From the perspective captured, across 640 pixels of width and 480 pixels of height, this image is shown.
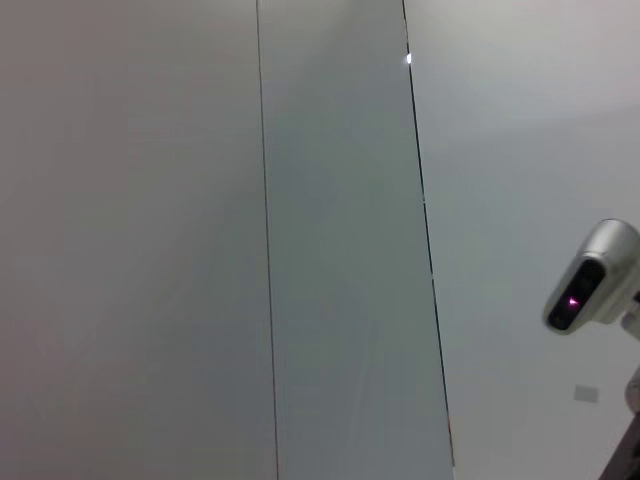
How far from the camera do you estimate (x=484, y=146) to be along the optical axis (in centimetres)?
91.2

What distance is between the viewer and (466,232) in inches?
36.22

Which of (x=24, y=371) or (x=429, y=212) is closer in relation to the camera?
(x=24, y=371)

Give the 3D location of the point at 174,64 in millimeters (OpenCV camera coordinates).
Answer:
(-136, -175, 603)

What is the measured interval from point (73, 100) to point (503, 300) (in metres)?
0.644

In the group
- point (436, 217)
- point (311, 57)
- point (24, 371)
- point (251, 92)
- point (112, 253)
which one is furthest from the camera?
point (436, 217)

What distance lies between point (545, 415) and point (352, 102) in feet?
1.672

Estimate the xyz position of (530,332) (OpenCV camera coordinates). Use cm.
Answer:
(30.9, 12.8, 87.2)

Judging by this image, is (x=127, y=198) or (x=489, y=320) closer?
(x=127, y=198)

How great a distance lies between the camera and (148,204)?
0.543 m

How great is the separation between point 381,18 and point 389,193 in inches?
11.28

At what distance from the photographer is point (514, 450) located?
0.863 metres

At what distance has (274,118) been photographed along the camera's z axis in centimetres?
71.3

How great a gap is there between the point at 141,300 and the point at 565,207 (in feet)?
1.980

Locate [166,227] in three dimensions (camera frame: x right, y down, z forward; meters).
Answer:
(-0.133, -0.014, 0.553)

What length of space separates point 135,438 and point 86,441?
43mm

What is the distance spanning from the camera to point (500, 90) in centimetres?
90.4

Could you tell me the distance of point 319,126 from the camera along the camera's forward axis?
0.781 m

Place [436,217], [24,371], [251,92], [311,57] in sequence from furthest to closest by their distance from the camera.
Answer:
[436,217] > [311,57] > [251,92] > [24,371]

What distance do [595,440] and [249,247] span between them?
539 millimetres

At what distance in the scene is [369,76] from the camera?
0.899 m

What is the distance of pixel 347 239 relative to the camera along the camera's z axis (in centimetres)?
78.4

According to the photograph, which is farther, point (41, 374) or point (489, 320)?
point (489, 320)
